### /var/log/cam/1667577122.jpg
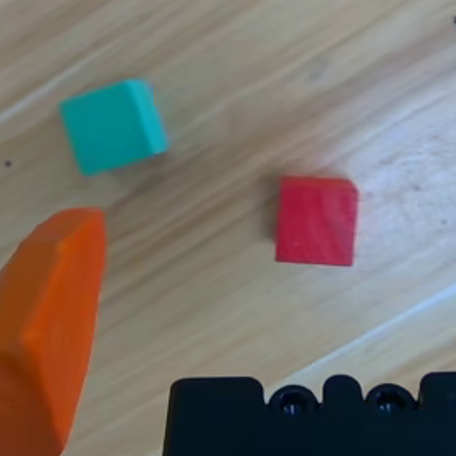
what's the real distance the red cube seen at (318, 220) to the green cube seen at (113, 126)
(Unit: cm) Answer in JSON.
{"answer_cm": 11.3}

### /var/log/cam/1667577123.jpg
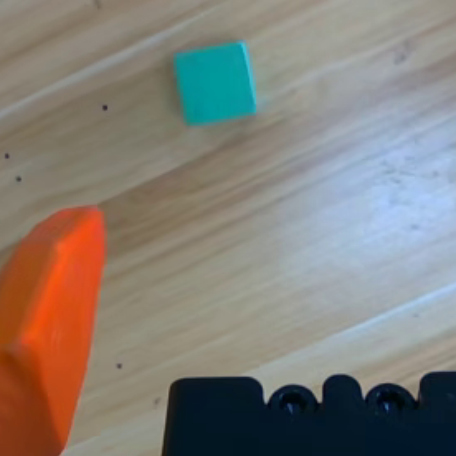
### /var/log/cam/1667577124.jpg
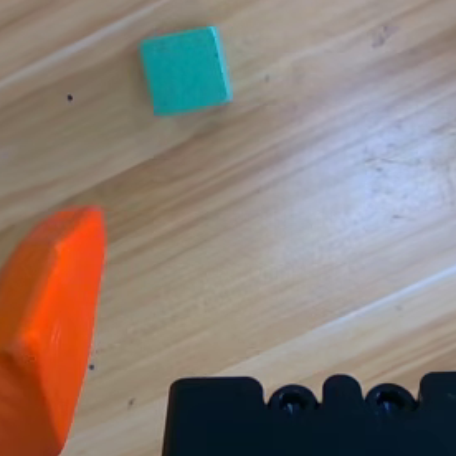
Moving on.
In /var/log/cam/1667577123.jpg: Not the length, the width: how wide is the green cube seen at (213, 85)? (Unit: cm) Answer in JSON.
{"answer_cm": 4.2}

